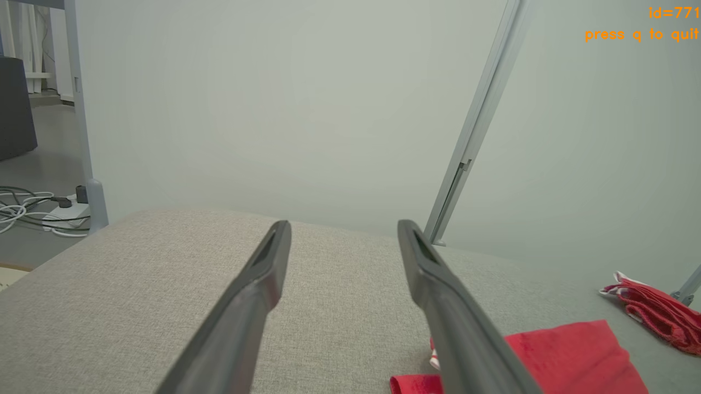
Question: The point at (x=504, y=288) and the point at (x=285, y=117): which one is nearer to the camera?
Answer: The point at (x=504, y=288).

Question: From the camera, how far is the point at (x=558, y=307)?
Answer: Approximately 15.2 inches.

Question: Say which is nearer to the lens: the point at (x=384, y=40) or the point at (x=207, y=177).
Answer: The point at (x=384, y=40).

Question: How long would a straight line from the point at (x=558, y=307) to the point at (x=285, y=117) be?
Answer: Approximately 25.6 inches.

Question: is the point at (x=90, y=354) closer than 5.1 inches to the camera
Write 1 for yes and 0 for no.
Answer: 0

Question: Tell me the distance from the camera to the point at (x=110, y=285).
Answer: Approximately 10.8 inches.

